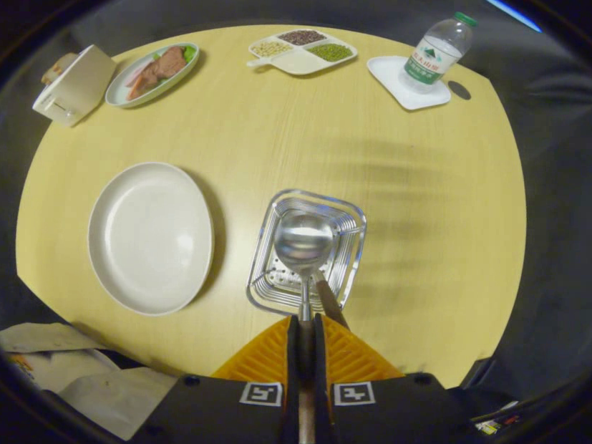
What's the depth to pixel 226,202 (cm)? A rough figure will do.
28 centimeters
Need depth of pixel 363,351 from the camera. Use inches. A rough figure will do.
4 inches
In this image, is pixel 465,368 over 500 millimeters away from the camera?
no
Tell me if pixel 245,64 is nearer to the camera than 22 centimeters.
no
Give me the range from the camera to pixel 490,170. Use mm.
274 millimeters
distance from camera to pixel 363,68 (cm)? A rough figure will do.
30 centimeters
